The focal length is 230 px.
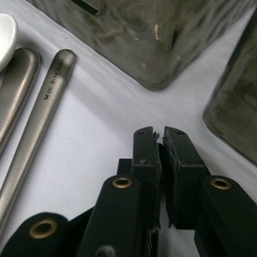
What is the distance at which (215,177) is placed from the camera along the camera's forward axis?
2.75 inches

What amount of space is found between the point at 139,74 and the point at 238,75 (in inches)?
2.18

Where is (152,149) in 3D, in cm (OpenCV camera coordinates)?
(0.8, 0.7, 8.0)

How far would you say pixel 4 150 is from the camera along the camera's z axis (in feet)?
0.385

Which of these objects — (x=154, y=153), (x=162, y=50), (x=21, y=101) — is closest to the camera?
(x=154, y=153)

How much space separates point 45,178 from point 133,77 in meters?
0.070

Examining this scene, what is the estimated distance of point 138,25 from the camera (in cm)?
9.7

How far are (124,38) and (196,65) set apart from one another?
0.160ft

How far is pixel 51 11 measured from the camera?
148mm

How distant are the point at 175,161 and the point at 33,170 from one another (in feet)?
0.233

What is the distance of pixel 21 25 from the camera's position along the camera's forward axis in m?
0.157

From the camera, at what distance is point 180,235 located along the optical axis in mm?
80

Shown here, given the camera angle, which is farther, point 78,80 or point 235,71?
point 78,80

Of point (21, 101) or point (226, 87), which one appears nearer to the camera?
point (226, 87)

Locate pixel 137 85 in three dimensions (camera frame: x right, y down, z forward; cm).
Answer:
(0.5, -2.4, 13.1)

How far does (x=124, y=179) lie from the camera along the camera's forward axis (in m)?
0.070

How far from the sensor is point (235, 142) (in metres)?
0.105
